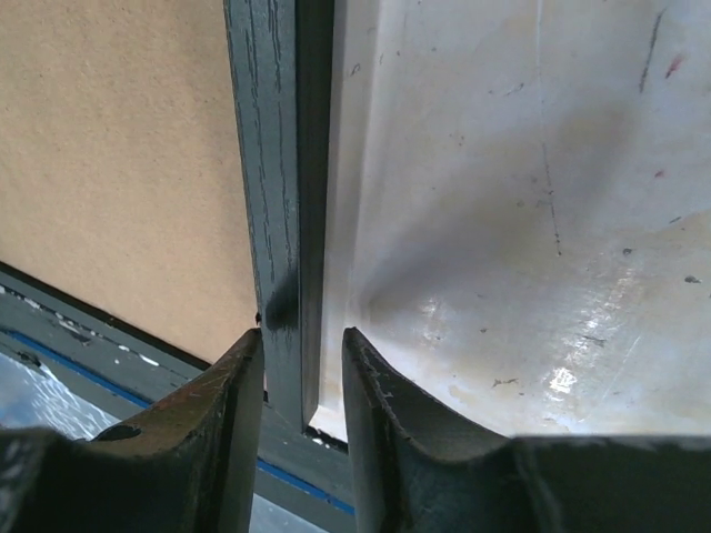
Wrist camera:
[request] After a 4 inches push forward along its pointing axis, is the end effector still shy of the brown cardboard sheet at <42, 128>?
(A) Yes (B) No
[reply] (B) No
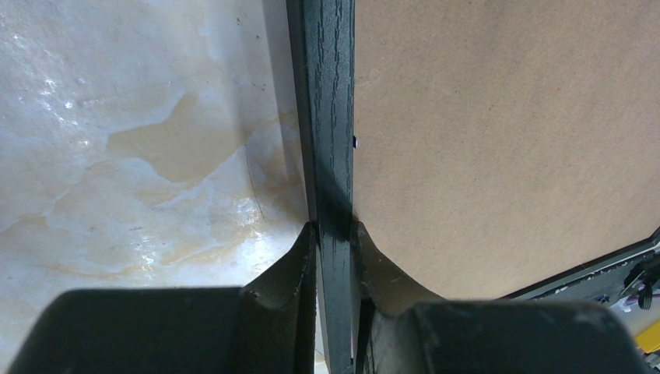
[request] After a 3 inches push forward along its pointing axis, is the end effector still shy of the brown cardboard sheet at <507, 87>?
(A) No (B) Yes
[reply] (A) No
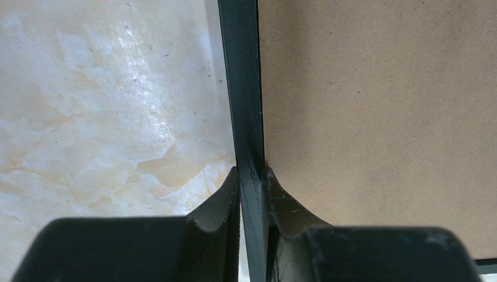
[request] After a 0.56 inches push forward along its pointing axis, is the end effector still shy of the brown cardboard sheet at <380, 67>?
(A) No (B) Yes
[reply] (B) Yes
